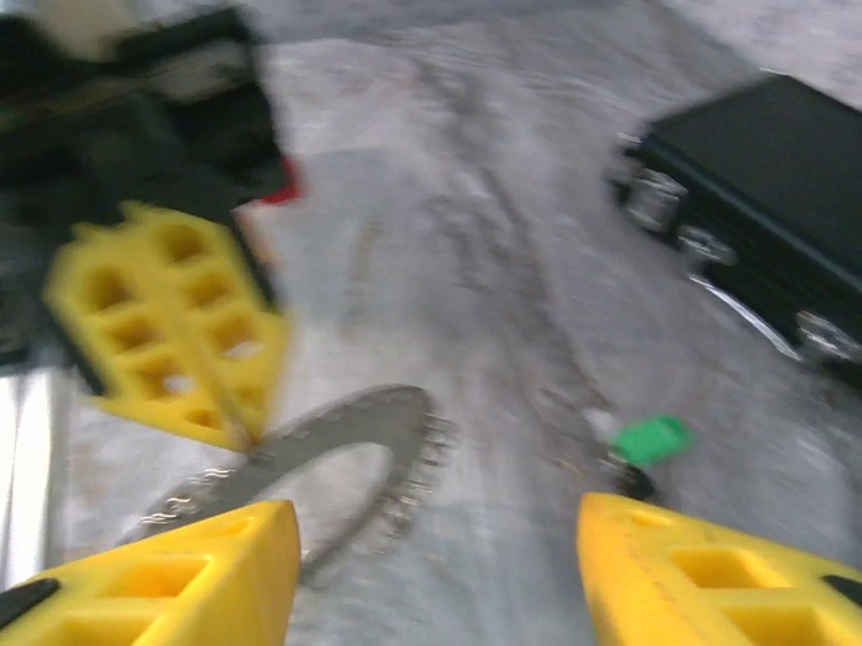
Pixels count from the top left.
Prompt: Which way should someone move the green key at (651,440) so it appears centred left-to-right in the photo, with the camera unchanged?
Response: left

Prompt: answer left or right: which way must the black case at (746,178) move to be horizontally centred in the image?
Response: left

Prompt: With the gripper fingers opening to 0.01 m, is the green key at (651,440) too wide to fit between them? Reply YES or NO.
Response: YES.

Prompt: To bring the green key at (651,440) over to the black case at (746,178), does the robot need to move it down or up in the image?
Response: up

